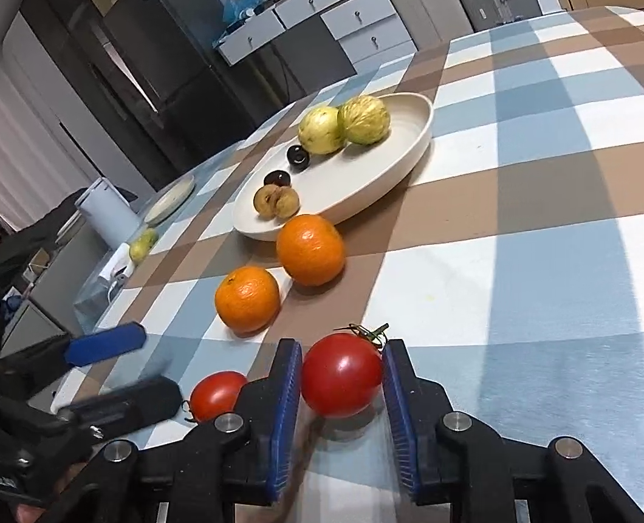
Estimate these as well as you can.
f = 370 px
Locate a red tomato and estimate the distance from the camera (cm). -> column 342, row 374, 12.1cm
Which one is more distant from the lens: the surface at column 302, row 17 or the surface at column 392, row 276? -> My answer is the surface at column 302, row 17.
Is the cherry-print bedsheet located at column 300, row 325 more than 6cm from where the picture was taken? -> No cherry-print bedsheet in view, so I can't say.
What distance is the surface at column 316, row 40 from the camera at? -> 212.0cm, roughly.
